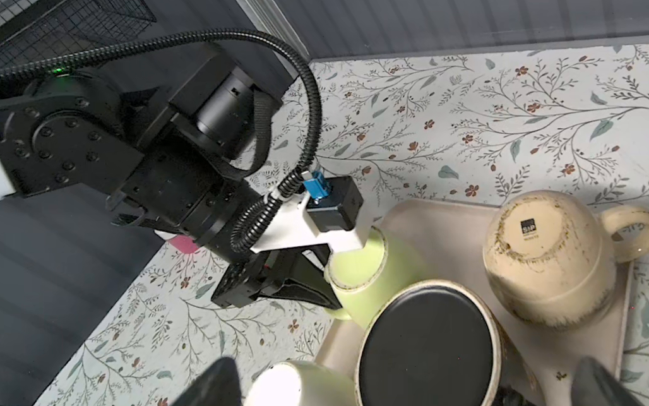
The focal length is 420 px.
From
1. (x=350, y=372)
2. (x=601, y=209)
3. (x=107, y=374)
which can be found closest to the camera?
(x=601, y=209)

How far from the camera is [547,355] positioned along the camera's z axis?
0.327 m

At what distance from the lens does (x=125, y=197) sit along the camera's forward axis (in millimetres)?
330

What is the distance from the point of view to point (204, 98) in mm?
318

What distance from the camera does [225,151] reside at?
329 millimetres

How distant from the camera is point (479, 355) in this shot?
0.251 meters

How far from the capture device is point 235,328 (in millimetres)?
568

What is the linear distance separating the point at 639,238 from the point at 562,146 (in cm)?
15.6

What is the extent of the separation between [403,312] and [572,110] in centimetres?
31.8

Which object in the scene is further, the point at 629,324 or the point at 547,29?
the point at 547,29

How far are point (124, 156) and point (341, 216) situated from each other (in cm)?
14.4

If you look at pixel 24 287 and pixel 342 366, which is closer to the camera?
pixel 342 366

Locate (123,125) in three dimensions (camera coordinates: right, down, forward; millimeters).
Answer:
(-133, -52, 321)

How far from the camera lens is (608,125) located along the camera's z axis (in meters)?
0.401

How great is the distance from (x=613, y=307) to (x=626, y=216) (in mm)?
76

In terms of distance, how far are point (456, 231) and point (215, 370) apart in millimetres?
385

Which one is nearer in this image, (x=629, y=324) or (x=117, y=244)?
(x=629, y=324)

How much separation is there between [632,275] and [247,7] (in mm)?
815

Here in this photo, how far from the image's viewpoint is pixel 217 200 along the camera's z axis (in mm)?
346

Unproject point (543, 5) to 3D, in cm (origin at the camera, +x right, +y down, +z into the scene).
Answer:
(29.7, -24.9, 50.5)

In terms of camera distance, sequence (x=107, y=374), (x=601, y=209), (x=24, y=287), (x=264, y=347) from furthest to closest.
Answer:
(x=24, y=287) > (x=107, y=374) > (x=264, y=347) > (x=601, y=209)

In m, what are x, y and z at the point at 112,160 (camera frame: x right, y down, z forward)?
(-0.130, -0.028, 0.303)

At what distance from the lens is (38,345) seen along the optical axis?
77.5 cm
